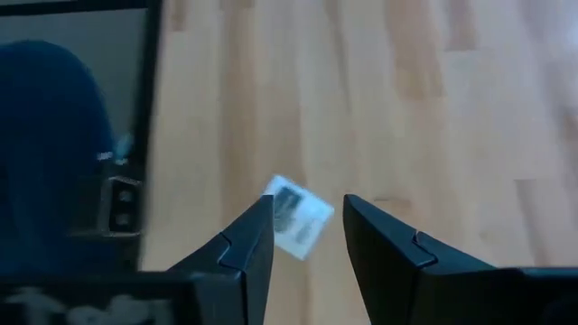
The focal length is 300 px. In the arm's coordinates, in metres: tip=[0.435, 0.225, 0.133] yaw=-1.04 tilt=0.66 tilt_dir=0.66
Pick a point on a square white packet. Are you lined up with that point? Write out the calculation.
Square white packet: at (303, 212)
Where the gripper would land, going straight down: (317, 232)
Error right in the image ≈ -0.011 m
Error up in the image ≈ 0.016 m
Image right, in the arm's axes = (cos(yaw), sin(yaw)) = (cos(-1.04), sin(-1.04)) = (0.506, -0.862)
Image up, in the arm's axes = (-sin(yaw), cos(yaw)) = (0.862, 0.506)
Move = error right · image right + error up · image up = -0.011 · (0.506, -0.862) + 0.016 · (0.862, 0.506) = (0.008, 0.018) m
Goal = tip + move = (0.435, 0.225) + (0.008, 0.018) = (0.443, 0.243) m
Length of the move = √(0.008² + 0.018²) = 0.01970 m
Lined up (within 0.02 m)? 0.01970 < 0.02, so yes
